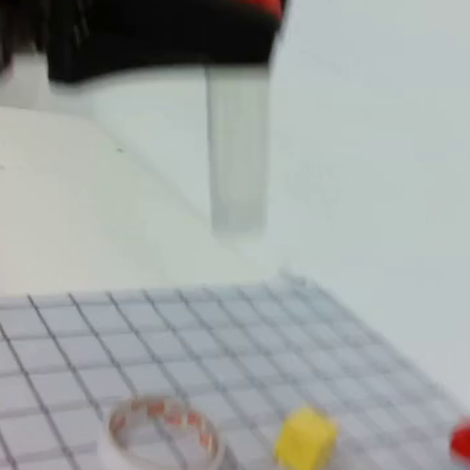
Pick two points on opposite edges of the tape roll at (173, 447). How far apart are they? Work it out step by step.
Physical size ≈ 9.3 cm
Edge pixels: (99, 447), (223, 447)
Apparent size = 223 - 99 = 124 px
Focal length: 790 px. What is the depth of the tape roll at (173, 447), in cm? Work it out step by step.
Depth = focal length × physical size / apparent size = 790 × 9.3 / 124 = 59.3 cm
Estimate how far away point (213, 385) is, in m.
0.69
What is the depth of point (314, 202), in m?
0.97
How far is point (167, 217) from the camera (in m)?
1.11
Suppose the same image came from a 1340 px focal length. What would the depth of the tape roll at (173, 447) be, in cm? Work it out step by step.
Depth = focal length × physical size / apparent size = 1340 × 9.3 / 124 = 100.5 cm
